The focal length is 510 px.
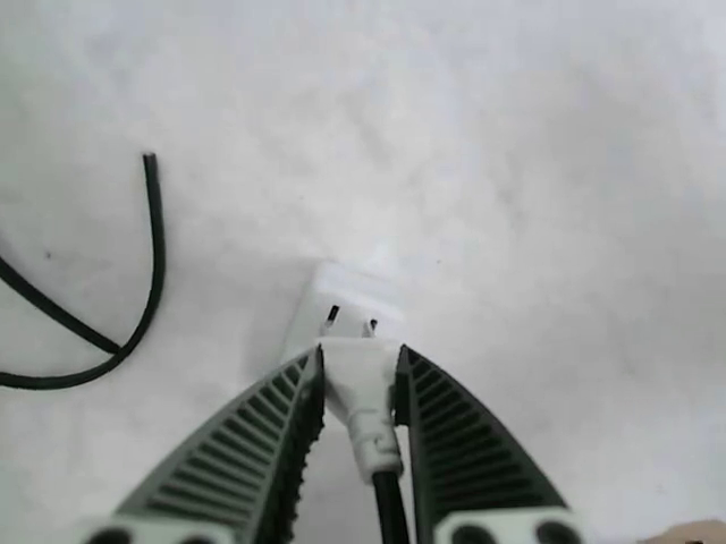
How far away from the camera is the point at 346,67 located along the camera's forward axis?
0.14 meters

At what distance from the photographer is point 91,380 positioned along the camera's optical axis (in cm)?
17.6

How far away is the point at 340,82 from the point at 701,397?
158 millimetres

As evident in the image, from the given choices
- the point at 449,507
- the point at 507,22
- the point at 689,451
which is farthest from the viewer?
the point at 689,451

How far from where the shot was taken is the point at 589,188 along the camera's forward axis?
151mm

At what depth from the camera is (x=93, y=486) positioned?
19.5 centimetres

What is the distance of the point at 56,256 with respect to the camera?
162 mm

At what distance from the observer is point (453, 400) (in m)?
0.11

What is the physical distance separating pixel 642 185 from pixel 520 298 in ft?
0.16

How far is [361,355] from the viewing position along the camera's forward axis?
0.12 m

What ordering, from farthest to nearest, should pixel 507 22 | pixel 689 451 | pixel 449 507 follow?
pixel 689 451, pixel 507 22, pixel 449 507

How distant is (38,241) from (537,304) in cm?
15.8

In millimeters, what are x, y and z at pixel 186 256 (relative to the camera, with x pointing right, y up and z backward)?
(-56, 5, -161)

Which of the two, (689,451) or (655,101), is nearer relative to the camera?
(655,101)

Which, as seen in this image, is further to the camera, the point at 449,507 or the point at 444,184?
the point at 444,184

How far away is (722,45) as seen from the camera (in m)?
0.14

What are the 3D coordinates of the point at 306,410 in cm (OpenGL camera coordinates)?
(-1.2, -2.9, -10.8)

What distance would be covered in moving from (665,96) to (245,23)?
116mm

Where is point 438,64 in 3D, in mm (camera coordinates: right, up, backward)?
(20, 57, -140)

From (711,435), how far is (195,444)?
17.9 cm

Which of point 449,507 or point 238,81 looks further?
point 238,81

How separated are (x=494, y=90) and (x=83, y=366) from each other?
0.16 meters

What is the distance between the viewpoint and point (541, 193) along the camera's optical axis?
0.15 metres
